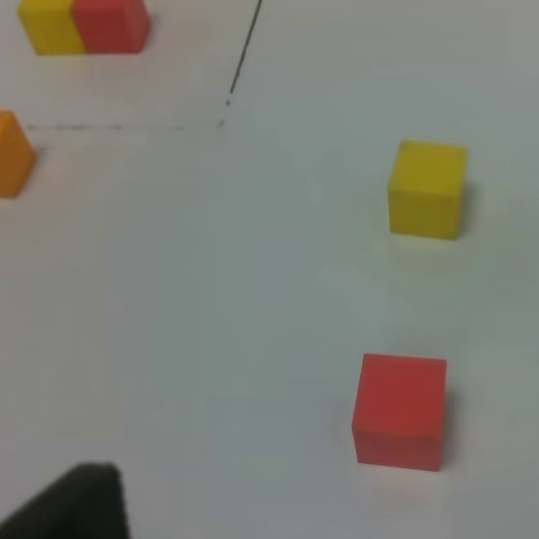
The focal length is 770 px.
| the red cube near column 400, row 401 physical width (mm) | 40 |
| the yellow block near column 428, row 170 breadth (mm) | 41 |
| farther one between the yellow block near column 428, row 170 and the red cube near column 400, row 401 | yellow block |
